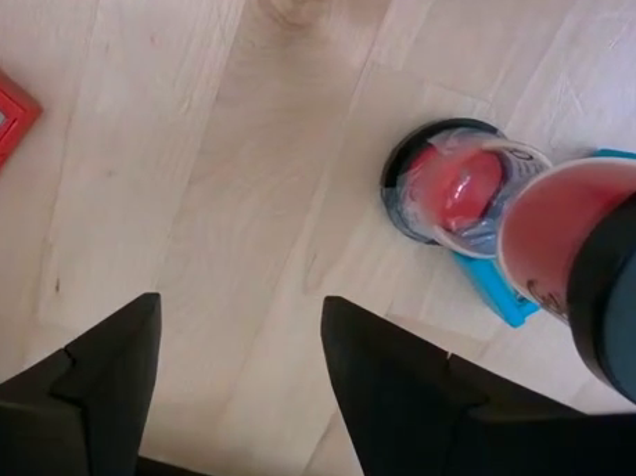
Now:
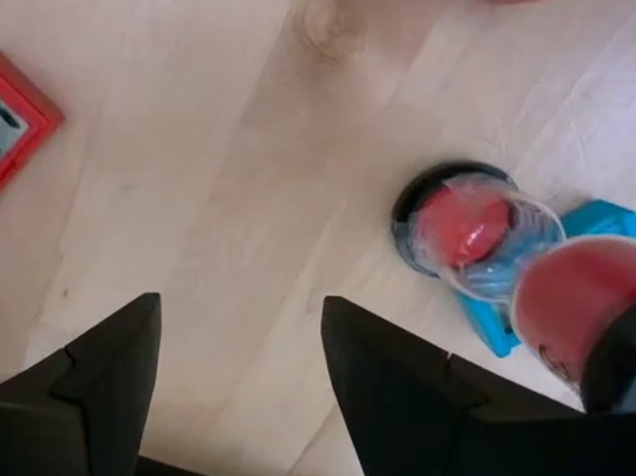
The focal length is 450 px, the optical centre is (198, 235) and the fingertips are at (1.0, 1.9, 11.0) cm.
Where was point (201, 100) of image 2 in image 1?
[173, 81]
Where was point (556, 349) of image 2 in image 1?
[543, 282]
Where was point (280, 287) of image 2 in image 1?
[273, 267]
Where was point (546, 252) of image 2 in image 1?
[527, 187]
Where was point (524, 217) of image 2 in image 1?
[517, 167]
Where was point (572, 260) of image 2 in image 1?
[555, 189]
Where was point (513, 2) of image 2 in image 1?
out of view
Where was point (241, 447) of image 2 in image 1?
[250, 444]
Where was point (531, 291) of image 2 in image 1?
[513, 226]
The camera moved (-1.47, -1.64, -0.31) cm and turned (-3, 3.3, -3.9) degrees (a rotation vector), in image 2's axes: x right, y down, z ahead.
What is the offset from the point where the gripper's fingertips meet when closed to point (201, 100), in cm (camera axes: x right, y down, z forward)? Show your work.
Match in image 1: (173, 81)
Lens distortion: small
Without the rotation = (173, 81) rotated by (3, -3.3, 3.9) degrees = (158, 51)
Disparity in y = 51 - 100 = -49 px
Pixels from centre = 51 - 235 = -184 px
Depth = (focal length * move down - pixels from centre * move ahead) / disparity = (450 * (-1.64) - (-184) * (-0.31)) / (-49) = (-738 - 57.04) / (-49) = -795.04 / (-49) = 16.2 cm
Right of the camera = (x - centre x) * depth / focal length = (201 - 198) * 16.2 / 450 = 0.1 cm
Down from the camera = (y - centre y) * depth / focal length = (100 - 235) * 16.2 / 450 = -4.9 cm
From the fingertips = (right, down, depth) - fingertips = (0.1, -4.9, 16.2) - (1.0, 1.9, 11.0) = (-0.9, -6.8, 5.2) cm
Between the fingers? no
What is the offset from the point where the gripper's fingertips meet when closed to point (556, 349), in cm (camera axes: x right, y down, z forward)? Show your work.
Match in image 1: (543, 282)
Lens distortion: small
Without the rotation = (543, 282) rotated by (3, -3.3, 3.9) degrees = (499, 278)
Disparity in y = 278 - 349 = -71 px
Pixels from centre = 278 - 235 = 43 px
Depth = (focal length * move down - pixels from centre * move ahead) / disparity = (450 * (-1.64) - 43 * (-0.31)) / (-71) = (-738 - (-13.33)) / (-71) = -724.67 / (-71) = 10.2 cm
Right of the camera = (x - centre x) * depth / focal length = (556 - 198) * 10.2 / 450 = 8.1 cm
Down from the camera = (y - centre y) * depth / focal length = (349 - 235) * 10.2 / 450 = 2.6 cm
From the fingertips = (right, down, depth) - fingertips = (8.1, 2.6, 10.2) - (1.0, 1.9, 11.0) = (7.1, 0.7, -0.8) cm
Between the fingers? no
